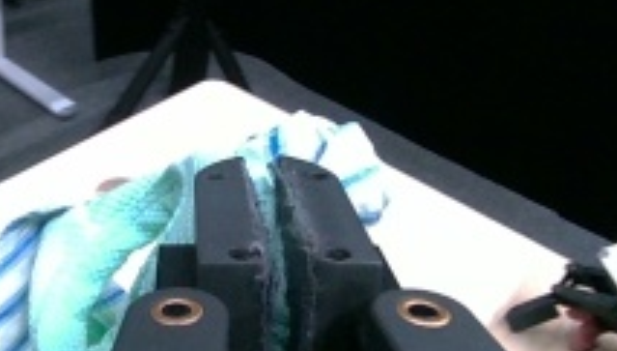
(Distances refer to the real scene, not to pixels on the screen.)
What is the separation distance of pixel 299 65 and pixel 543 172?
2.137ft

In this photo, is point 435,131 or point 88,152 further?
point 435,131

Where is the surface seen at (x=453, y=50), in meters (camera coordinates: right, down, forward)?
(0.311, -0.275, 1.452)

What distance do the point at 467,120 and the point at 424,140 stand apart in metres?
0.127

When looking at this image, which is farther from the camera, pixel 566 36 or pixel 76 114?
pixel 76 114

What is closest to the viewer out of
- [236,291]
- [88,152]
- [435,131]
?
[236,291]

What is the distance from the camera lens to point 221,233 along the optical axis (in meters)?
0.084

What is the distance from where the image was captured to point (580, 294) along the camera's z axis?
0.538 metres

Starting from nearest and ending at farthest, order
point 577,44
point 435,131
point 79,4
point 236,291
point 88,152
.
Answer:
point 236,291, point 88,152, point 577,44, point 435,131, point 79,4

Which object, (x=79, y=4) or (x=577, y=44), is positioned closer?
(x=577, y=44)

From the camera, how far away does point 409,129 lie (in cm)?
160.5

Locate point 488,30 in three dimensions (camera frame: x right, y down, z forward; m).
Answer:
(0.367, -0.303, 1.388)

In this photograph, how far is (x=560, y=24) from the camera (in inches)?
51.46

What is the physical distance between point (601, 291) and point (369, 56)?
1.109 m

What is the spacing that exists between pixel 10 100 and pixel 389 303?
1.918 m

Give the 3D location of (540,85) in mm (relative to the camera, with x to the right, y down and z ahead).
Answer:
(466, -185, 1381)

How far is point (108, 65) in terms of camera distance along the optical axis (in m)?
2.050

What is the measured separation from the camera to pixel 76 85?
191.4 cm

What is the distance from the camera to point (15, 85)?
5.881 ft

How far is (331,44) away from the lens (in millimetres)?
1626

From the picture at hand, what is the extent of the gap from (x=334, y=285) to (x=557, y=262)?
62.1cm

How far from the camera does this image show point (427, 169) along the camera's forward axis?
6.071 feet
